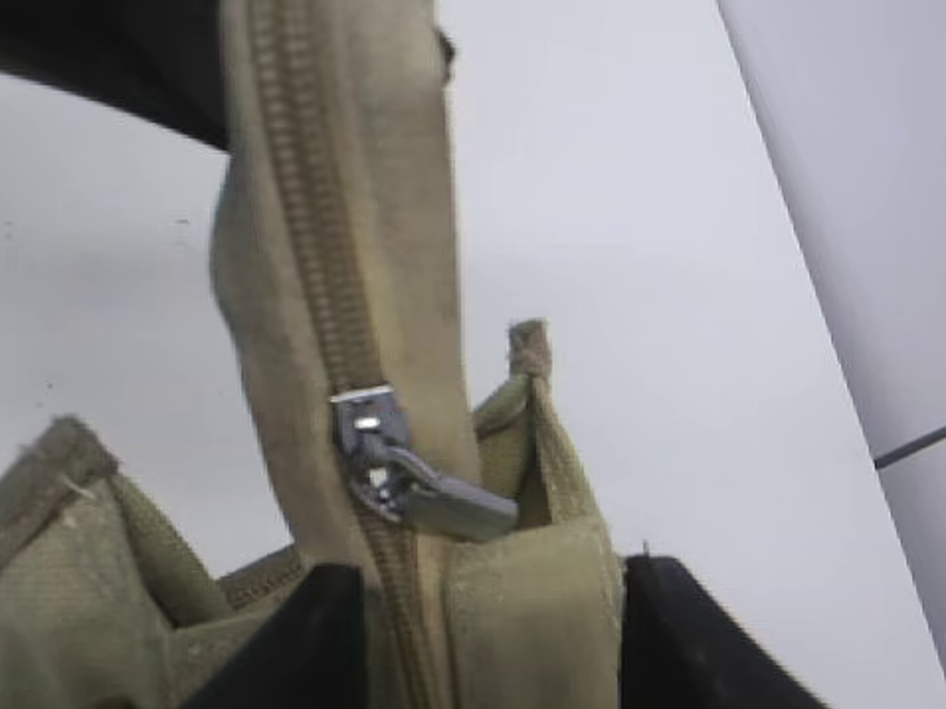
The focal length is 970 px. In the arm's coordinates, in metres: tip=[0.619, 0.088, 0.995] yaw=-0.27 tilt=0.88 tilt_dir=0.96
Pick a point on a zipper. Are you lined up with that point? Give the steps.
Zipper: pixel (317, 260)
Where the gripper would land if lowered vertically: (432, 673)
Offset right in the picture ≈ -0.028 m
Offset up in the picture ≈ 0.043 m
Picture right, in the arm's axes = (cos(yaw), sin(yaw)) = (cos(-0.27), sin(-0.27)) = (0.964, -0.267)
Picture up, in the arm's axes = (-sin(yaw), cos(yaw)) = (0.267, 0.964)
Move = offset right × picture right + offset up × picture up = -0.028 × (0.964, -0.267) + 0.043 × (0.267, 0.964) = (-0.016, 0.049) m
New position = tip + move = (0.619, 0.088) + (-0.016, 0.049) = (0.603, 0.137) m
Distance to move = √((-0.016)² + 0.049²) = 0.052 m
Lined up (within 0.02 m)? 0.052 ≥ 0.02, so no
